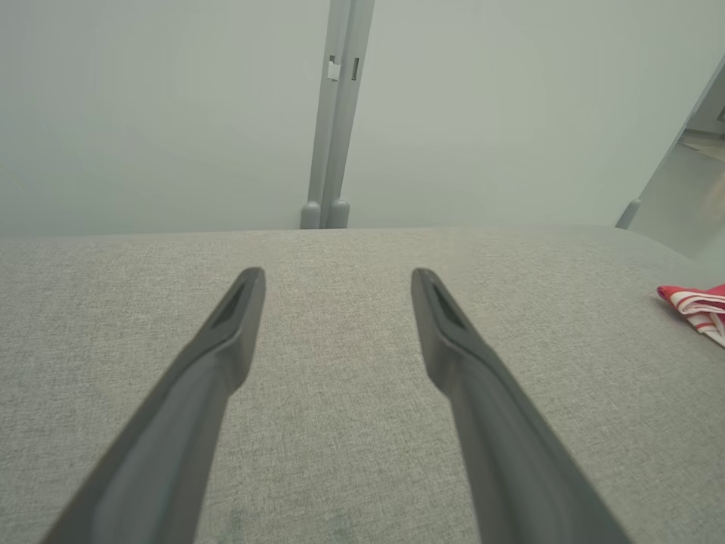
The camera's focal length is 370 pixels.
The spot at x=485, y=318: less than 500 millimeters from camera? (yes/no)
Yes
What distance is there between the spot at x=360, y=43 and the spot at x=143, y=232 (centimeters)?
47.4 centimeters
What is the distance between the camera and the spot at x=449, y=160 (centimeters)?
76.9 centimeters
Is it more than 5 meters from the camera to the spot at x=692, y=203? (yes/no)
No
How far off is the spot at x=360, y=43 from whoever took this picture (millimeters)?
568 millimeters
